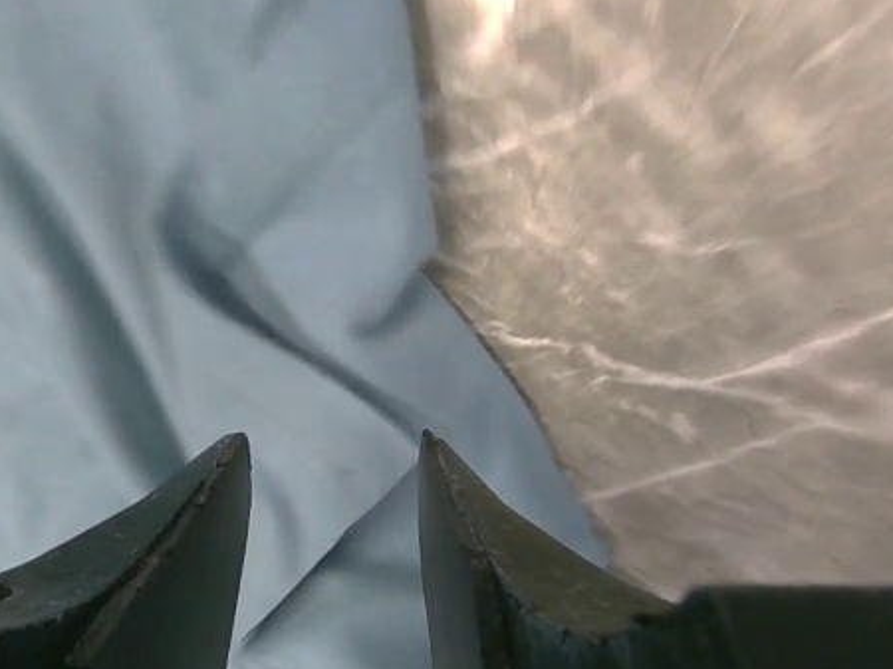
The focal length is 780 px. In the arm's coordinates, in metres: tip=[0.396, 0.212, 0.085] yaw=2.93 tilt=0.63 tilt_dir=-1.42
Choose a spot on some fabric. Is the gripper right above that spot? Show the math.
Fabric: at (72, 213)
Going straight down, the gripper lands at: (408, 350)
Error right in the picture: about -0.101 m
Error up in the picture: about 0.036 m
Picture right, in the arm's axes = (cos(yaw), sin(yaw)) = (cos(2.93), sin(2.93)) = (-0.978, 0.210)
Picture up, in the arm's axes = (-sin(yaw), cos(yaw)) = (-0.210, -0.978)
Move = error right * picture right + error up * picture up = -0.101 * (-0.978, 0.210) + 0.036 * (-0.210, -0.978) = (0.091, -0.056) m
Target = tip + move = (0.396, 0.212) + (0.091, -0.056) = (0.487, 0.156) m
Distance to move = sqrt(0.091^2 + (-0.056)^2) = 0.107 m
Lined up (within 0.02 m)? 0.107 >= 0.02, so no
